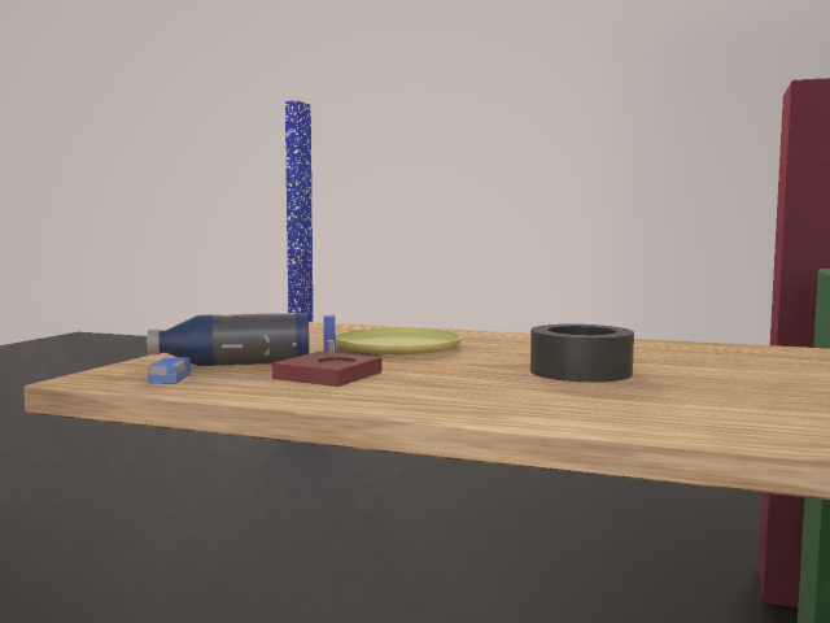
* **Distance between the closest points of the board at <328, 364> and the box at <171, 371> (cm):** 9.5 cm
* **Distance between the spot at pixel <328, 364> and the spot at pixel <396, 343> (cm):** 25.2 cm
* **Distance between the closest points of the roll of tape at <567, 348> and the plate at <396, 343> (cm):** 13.4 cm
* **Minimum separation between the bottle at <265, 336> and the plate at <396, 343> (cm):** 6.0 cm
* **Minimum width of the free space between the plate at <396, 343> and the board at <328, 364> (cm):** 8.5 cm
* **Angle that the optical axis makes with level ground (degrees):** 7°
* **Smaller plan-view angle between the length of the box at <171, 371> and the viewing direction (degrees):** 1°
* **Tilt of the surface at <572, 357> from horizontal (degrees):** 90°
